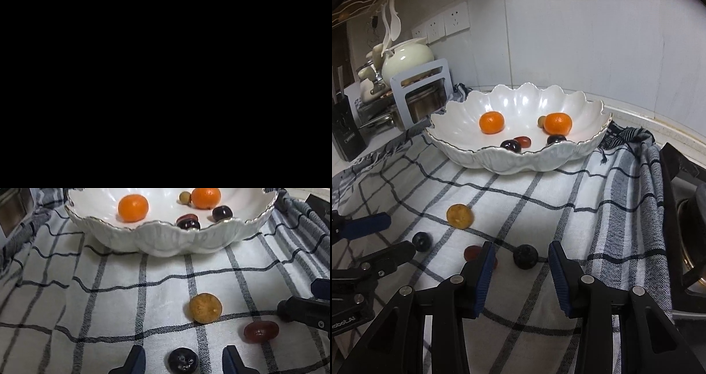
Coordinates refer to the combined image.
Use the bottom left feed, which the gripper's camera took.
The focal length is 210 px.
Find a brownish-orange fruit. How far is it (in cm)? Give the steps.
Location: (205, 308)
Edge pixels: (187, 310), (222, 306)
Apparent size = √((222 - 187)² + (310 - 306)²) = 35 px
Real size ≈ 2.9 cm
Depth = focal length · real size / apparent size = 210 · 2.9 / 35 = 17.4 cm
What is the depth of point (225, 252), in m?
0.25
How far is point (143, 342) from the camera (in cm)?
16.7
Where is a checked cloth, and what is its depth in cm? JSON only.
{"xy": [49, 303], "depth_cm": 19.3}
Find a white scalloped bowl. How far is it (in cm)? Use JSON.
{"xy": [125, 237], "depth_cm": 18.2}
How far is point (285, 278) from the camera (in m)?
0.21
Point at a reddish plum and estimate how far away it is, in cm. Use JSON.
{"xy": [260, 332], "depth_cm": 16.2}
